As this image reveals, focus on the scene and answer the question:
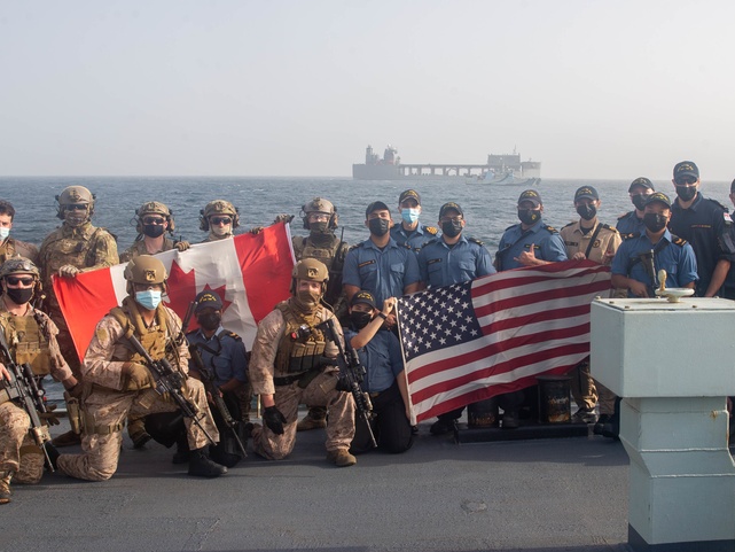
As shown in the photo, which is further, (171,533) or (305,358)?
(305,358)

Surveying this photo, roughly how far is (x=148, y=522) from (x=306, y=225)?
9.65 ft

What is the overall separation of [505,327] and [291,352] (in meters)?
1.72

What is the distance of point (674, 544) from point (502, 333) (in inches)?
114

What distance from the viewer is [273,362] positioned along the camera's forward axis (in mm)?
6253

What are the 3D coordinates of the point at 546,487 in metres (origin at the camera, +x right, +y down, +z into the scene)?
(1.12, 1.32, 5.32)

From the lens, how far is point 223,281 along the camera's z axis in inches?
297

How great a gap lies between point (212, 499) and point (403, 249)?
105 inches

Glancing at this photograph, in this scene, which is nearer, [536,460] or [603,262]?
[536,460]

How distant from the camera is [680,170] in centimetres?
681

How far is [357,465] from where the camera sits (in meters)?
6.00

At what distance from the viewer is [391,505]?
16.8 ft

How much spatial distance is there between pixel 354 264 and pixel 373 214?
437 mm

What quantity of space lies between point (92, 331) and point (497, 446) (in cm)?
328

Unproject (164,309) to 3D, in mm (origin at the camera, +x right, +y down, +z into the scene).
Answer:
(-1438, 235, 6158)

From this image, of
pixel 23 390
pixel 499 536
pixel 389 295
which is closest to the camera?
pixel 499 536

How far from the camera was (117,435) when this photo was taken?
19.7 feet

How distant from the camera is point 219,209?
7688mm

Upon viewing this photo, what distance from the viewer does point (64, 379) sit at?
242 inches

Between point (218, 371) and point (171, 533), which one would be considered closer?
point (171, 533)

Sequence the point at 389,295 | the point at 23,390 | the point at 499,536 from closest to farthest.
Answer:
the point at 499,536
the point at 23,390
the point at 389,295

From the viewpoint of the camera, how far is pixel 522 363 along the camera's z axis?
6680 millimetres

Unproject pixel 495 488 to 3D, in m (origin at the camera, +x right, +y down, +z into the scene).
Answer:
(0.81, 1.33, 5.35)
